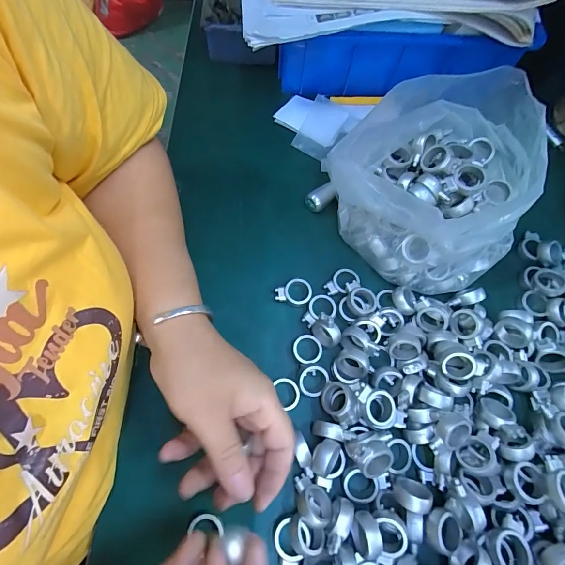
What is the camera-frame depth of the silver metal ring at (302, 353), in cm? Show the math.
Opposite edges: (292, 349), (322, 349)
Actual size across the line of sight ≈ 2.7 cm
Apparent size = 322 - 292 = 30 px
Focal length ≈ 350 px
Depth = focal length · actual size / apparent size = 350 · 2.7 / 30 = 31.5 cm
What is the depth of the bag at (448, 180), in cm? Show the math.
Opposite edges: (434, 75), (434, 295)
Actual size across the line of sight ≈ 20.1 cm
Apparent size = 295 - 75 = 220 px
Depth = focal length · actual size / apparent size = 350 · 20.1 / 220 = 32.0 cm
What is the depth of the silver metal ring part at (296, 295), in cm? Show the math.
Opposite edges: (274, 291), (312, 291)
Actual size across the line of sight ≈ 3.6 cm
Apparent size = 312 - 274 = 38 px
Depth = focal length · actual size / apparent size = 350 · 3.6 / 38 = 33.2 cm
